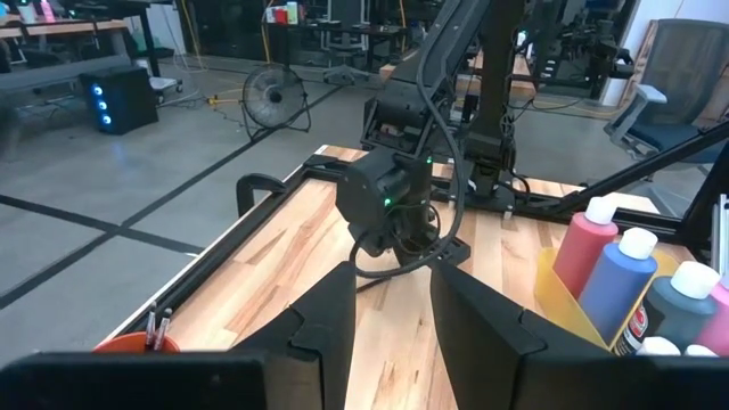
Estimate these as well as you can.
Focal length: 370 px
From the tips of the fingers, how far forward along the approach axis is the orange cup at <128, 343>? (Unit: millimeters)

~147 mm

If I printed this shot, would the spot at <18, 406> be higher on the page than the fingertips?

no

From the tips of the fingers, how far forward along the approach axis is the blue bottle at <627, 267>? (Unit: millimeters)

~231 mm

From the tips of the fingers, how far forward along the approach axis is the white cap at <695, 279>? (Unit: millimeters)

~188 mm

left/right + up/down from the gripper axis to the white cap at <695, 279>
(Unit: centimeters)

28.1 cm right, 11.5 cm down

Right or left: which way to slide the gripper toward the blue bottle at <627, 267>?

right

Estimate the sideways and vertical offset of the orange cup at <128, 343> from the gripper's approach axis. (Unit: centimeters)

20.7 cm left, 15.1 cm down

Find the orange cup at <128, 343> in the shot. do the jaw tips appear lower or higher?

higher

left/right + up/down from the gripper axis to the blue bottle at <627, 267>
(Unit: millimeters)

252 mm right, 126 mm down

